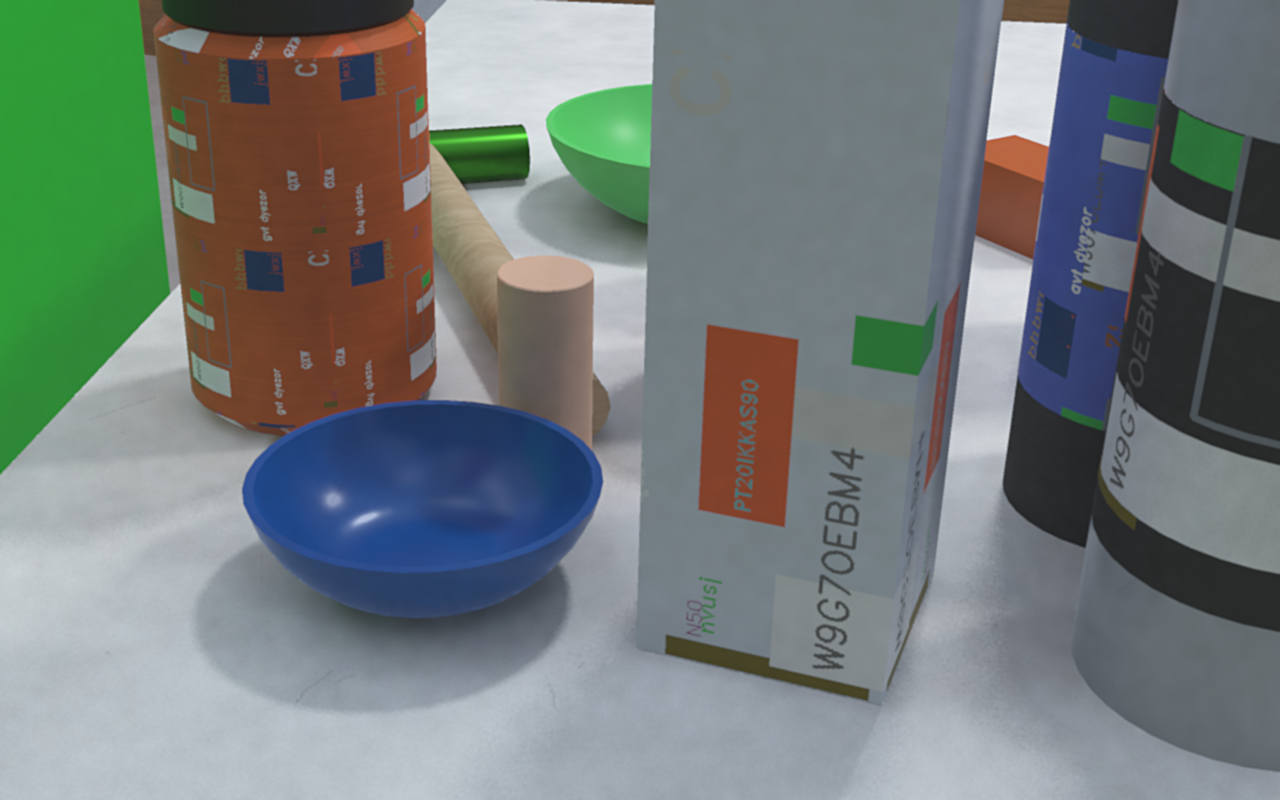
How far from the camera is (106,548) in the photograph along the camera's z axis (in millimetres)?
477

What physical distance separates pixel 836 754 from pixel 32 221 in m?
0.819

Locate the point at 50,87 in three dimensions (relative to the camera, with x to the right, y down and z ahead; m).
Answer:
(-0.390, -0.207, 1.070)

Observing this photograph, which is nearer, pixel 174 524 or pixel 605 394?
pixel 174 524

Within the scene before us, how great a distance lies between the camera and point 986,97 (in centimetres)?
40.4

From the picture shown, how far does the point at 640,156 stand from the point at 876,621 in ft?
1.413

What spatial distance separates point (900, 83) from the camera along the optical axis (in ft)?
1.146

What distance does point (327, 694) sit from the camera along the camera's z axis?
0.416 m

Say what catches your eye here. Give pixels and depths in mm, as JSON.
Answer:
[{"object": "bowl", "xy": [423, 504], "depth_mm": 494}]

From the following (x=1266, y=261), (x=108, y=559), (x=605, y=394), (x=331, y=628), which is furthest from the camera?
(x=605, y=394)

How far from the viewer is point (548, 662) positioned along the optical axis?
0.431 metres

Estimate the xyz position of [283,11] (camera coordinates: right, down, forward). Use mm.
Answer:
(-106, -115, 480)

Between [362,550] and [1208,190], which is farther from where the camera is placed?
[362,550]

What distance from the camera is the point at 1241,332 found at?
35.9 cm

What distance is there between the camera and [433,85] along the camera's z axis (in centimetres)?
95.2

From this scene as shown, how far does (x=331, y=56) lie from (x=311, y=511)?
5.39 inches

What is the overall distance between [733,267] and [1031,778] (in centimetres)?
14.4

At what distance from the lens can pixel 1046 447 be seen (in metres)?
0.491
